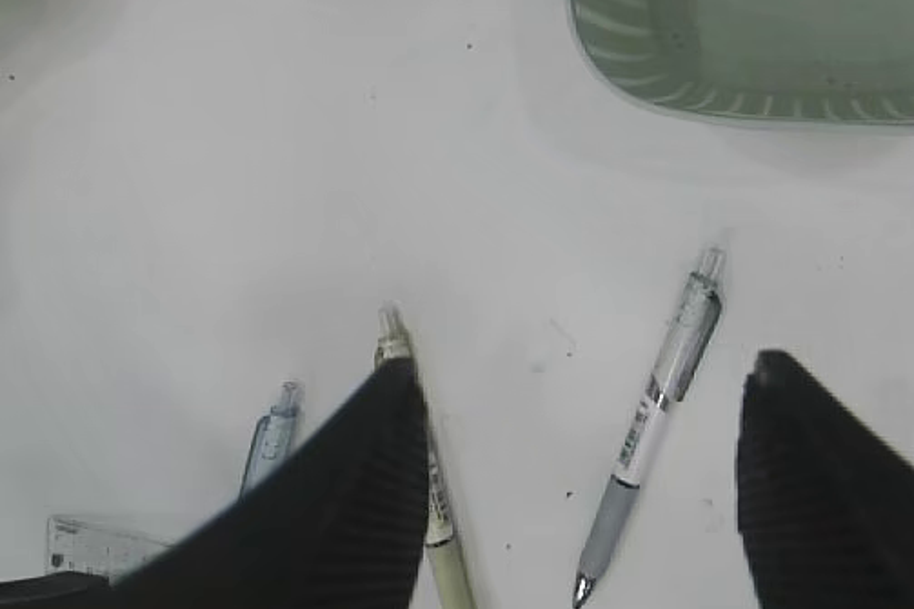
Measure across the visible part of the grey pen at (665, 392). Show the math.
True size ≈ 15.2 cm
Opposite edges: (579, 608), (722, 251)
Size in the image = √((722 - 579)² + (608 - 251)²) = 385 px
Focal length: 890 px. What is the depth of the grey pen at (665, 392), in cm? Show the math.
Distance = focal length × true size / size in the image = 890 × 15.2 / 385 = 35.1 cm
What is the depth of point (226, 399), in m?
0.387
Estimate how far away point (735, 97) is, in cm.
31.1
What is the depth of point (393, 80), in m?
0.364
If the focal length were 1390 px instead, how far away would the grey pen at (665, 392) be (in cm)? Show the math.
Distance = focal length × true size / size in the image = 1390 × 15.2 / 385 = 54.9 cm
